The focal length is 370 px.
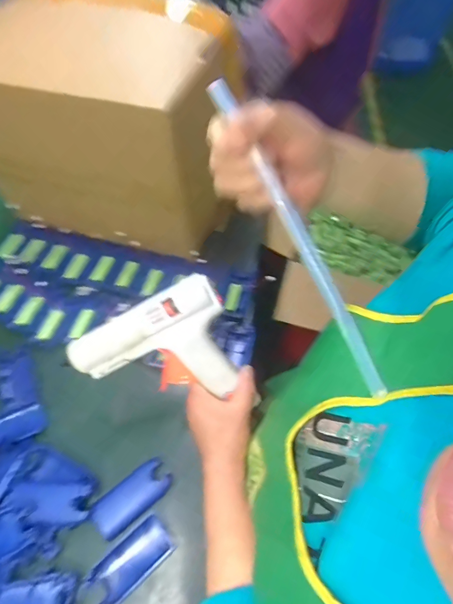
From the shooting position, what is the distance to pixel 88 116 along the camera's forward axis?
0.435 m

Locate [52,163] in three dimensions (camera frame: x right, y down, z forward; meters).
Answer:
(-0.244, -0.193, 0.512)

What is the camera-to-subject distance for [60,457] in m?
0.461

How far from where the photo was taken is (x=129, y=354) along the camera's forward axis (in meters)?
0.396

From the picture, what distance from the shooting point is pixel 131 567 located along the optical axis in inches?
15.98

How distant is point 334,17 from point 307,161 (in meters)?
0.667

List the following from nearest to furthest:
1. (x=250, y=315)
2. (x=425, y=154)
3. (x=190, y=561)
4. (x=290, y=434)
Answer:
(x=290, y=434) → (x=425, y=154) → (x=190, y=561) → (x=250, y=315)

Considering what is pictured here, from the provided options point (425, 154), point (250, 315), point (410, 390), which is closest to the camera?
point (410, 390)

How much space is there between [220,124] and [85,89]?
1.999ft

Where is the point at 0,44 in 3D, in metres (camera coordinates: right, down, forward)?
(-0.504, -0.574, 0.817)

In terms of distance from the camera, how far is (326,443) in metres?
0.287

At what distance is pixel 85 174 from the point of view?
511mm

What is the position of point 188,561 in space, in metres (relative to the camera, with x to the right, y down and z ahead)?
(-0.044, 0.294, 0.416)

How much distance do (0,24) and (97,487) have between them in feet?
3.142

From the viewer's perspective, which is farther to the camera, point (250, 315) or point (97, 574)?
point (250, 315)

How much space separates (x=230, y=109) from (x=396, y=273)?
0.660 meters

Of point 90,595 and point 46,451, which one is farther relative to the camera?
point 46,451

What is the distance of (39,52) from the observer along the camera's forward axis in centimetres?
75.9

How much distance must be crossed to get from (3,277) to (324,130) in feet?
1.823

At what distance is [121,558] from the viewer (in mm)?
409

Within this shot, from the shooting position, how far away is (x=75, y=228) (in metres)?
0.629

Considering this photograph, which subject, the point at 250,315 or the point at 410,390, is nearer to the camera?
the point at 410,390

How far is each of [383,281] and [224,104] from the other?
632mm
